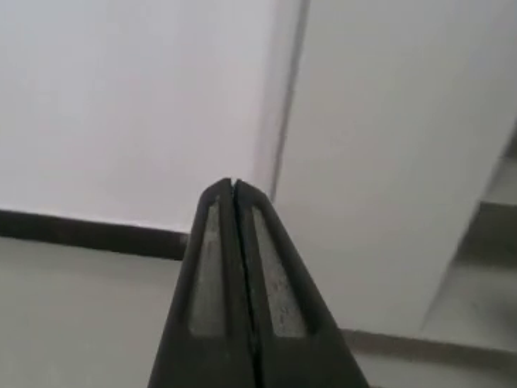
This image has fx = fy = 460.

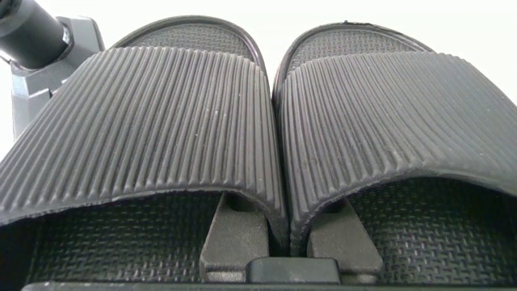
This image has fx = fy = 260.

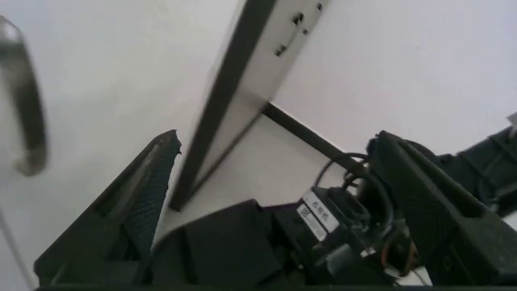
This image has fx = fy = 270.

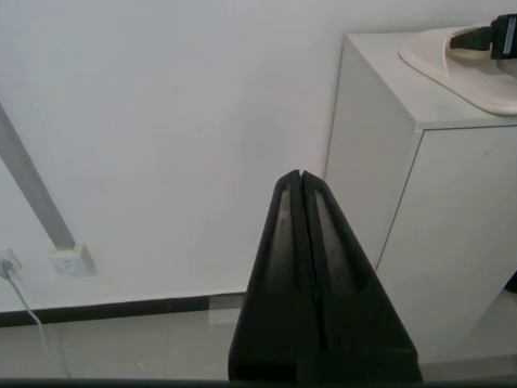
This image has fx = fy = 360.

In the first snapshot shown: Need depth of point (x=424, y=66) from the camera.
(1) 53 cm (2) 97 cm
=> (1)
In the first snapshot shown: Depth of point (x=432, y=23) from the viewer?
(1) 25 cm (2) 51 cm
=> (2)
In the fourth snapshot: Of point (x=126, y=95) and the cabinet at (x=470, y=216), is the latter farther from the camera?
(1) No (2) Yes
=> (1)
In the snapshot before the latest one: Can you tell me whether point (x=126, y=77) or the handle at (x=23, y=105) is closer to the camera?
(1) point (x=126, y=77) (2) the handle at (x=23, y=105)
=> (2)
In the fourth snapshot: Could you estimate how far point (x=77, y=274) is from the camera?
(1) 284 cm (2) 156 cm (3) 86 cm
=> (3)
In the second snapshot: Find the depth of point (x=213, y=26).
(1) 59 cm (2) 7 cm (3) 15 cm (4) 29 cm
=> (3)
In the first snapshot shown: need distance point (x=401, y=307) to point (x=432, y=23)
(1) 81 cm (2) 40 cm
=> (2)
